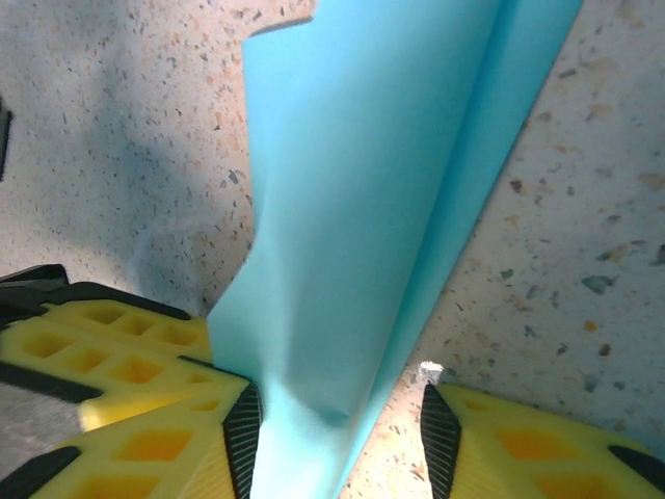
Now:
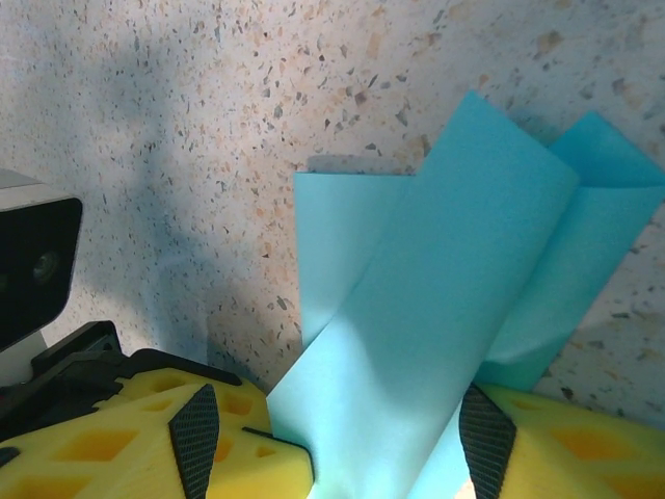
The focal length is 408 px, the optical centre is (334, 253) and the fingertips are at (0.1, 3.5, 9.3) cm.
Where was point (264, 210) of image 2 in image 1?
[213, 75]
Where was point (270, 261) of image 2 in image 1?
[221, 132]
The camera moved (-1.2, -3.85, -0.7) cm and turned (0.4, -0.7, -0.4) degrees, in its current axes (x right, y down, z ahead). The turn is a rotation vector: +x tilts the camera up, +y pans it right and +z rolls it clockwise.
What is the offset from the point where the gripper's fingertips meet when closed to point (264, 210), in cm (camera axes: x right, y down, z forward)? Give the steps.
Match in image 1: (213, 75)
Lens distortion: small
With the camera's turn undone = (213, 75) rotated by (-0.4, 0.7, 0.4) degrees = (220, 78)
Shift in y = 78 − 210 = -132 px
Pixels from centre = 78 − 253 = -175 px
Depth = (focal length × move down − pixels from centre × move ahead) ÷ shift = (408 × (-3.85) − (-175) × (-0.7)) ÷ (-132) = (-1570.8 − 122.5) ÷ (-132) = -1693.3 ÷ (-132) = 12.8 cm
Right of the camera = (x − centre x) × depth ÷ focal length = (264 − 334) × 12.8 ÷ 408 = -2.2 cm
Down from the camera = (y − centre y) × depth ÷ focal length = (210 − 253) × 12.8 ÷ 408 = -1.3 cm
From the fingertips = (right, down, depth) − fingertips = (-2.2, -1.3, 12.8) − (0.1, 3.5, 9.3) = (-2.3, -4.8, 3.5) cm
Would closing now pinch that exact spot? no
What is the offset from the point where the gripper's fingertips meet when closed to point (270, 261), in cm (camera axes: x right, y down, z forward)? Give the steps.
Match in image 1: (221, 132)
Lens distortion: small
With the camera's turn undone = (221, 132) rotated by (-0.4, 0.7, 0.4) degrees = (227, 135)
Shift in y = 135 − 261 = -126 px
Pixels from centre = 135 − 253 = -118 px
Depth = (focal length × move down − pixels from centre × move ahead) ÷ shift = (408 × (-3.85) − (-118) × (-0.7)) ÷ (-126) = (-1570.8 − 82.6) ÷ (-126) = -1653.4 ÷ (-126) = 13.1 cm
Right of the camera = (x − centre x) × depth ÷ focal length = (270 − 334) × 13.1 ÷ 408 = -2.1 cm
Down from the camera = (y − centre y) × depth ÷ focal length = (261 − 253) × 13.1 ÷ 408 = 0.3 cm
From the fingertips = (right, down, depth) − fingertips = (-2.1, 0.3, 13.1) − (0.1, 3.5, 9.3) = (-2.2, -3.2, 3.8) cm
Would closing now pinch that exact spot? no
